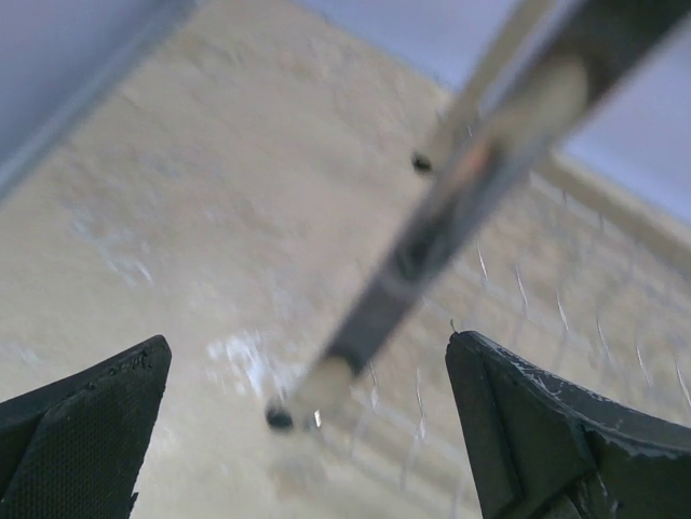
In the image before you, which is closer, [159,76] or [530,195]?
[159,76]

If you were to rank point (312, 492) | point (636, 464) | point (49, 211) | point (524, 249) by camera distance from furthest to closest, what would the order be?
point (524, 249), point (49, 211), point (312, 492), point (636, 464)

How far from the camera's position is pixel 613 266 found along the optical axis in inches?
17.99

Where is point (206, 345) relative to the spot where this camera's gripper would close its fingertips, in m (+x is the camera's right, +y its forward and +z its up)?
(-0.091, 0.184, -0.035)

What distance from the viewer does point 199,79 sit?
420 mm

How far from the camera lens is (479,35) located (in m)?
0.461

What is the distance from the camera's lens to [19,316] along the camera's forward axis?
309 millimetres

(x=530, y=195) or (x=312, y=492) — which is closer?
(x=312, y=492)

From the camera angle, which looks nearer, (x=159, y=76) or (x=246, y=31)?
(x=159, y=76)

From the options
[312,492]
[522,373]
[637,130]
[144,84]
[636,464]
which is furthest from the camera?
[637,130]

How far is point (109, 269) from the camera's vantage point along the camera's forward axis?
33.5 cm

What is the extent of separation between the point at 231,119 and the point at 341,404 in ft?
0.856

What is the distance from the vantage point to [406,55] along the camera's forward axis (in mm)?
497

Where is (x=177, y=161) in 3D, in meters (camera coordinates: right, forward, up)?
(-0.139, 0.383, 0.081)

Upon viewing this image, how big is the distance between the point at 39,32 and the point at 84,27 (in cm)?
4.8

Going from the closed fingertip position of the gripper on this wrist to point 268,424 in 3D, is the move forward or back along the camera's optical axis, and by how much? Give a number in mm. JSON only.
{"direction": "forward", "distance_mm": 174}

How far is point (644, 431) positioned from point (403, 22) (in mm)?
491

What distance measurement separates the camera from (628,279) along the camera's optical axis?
455mm

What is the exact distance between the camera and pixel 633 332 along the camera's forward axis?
0.432 metres

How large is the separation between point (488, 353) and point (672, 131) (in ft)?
1.527

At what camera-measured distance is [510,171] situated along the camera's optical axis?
0.133 meters

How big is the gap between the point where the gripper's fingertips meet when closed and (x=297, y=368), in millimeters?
202

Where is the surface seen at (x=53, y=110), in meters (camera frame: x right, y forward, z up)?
(-0.248, 0.389, 0.126)

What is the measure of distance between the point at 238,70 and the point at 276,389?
0.962 feet

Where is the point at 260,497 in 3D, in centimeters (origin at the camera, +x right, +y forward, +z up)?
(-5.6, 30.3, -15.7)

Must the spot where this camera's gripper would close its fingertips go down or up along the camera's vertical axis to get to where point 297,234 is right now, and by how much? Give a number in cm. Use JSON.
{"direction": "up", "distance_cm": 4.7}

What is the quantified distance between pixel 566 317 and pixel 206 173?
340mm
